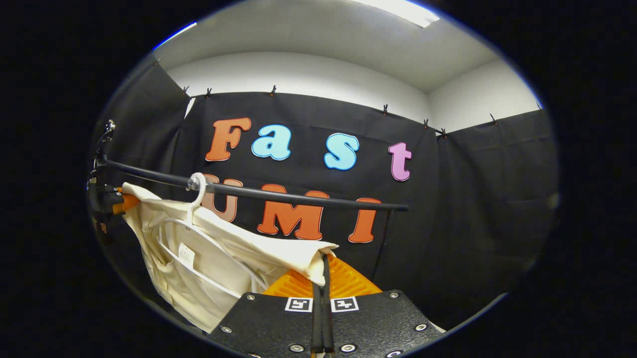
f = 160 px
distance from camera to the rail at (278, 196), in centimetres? approximately 26.4 centimetres
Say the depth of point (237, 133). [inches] approximately 32.9 inches
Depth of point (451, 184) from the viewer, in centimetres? approximately 80.1 centimetres
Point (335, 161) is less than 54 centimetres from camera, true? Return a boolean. false
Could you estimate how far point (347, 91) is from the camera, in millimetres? approximately 1117 millimetres
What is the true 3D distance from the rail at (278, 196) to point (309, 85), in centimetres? approximately 122.0 centimetres
